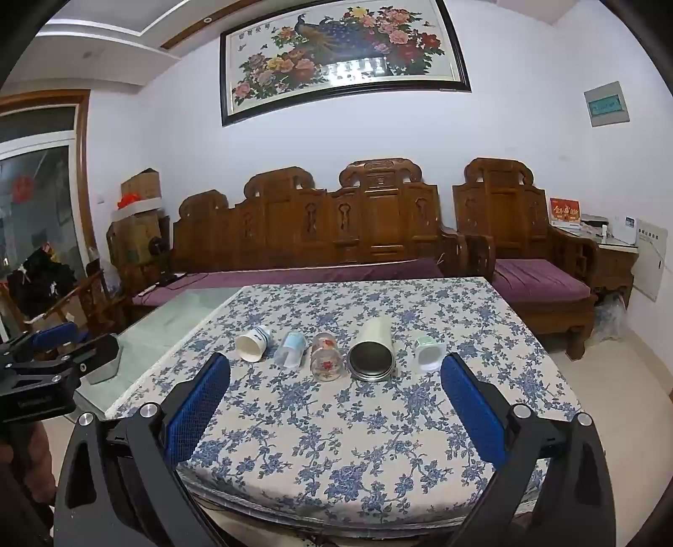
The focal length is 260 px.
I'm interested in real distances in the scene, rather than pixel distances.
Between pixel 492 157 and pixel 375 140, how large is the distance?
781mm

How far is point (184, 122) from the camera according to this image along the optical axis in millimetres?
1648

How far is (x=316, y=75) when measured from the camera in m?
1.364

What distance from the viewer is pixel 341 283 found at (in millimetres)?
986

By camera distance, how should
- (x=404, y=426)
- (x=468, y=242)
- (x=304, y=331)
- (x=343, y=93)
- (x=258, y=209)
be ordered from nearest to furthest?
(x=404, y=426) → (x=304, y=331) → (x=468, y=242) → (x=343, y=93) → (x=258, y=209)

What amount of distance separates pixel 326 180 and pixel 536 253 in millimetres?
1482

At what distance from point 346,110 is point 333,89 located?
189mm

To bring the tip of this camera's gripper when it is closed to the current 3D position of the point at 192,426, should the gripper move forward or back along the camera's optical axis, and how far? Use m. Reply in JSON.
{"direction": "back", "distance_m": 0.055}

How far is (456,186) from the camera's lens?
1.422 meters

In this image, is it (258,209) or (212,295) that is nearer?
(212,295)

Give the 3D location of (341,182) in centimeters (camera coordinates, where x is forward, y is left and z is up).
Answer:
(157.9, -4.2, 64.9)

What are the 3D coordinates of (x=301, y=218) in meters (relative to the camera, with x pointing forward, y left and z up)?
(1.674, 0.222, 0.433)

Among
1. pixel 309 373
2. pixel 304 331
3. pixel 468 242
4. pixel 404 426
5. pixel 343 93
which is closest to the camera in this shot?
pixel 404 426

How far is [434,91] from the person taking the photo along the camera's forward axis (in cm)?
125.6

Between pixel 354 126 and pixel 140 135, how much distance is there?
2206 mm

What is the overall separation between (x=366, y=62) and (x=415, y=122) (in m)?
0.560

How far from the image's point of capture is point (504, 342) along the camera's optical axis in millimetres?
505

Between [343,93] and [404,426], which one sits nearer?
[404,426]

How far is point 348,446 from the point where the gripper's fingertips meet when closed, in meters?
0.296

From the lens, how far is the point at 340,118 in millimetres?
1459

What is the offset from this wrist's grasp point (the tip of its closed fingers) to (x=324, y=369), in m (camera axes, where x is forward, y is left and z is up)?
(0.391, 0.024, -0.142)

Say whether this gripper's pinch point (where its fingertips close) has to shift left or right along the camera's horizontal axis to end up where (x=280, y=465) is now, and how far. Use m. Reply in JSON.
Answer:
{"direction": "left", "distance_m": 0.081}

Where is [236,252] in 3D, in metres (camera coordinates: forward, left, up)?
(1.822, 0.732, 0.229)

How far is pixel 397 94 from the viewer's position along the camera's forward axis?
132.0 centimetres

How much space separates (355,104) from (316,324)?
58.02 inches

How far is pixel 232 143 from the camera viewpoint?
5.426ft

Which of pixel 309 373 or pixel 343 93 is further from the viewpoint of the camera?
pixel 343 93
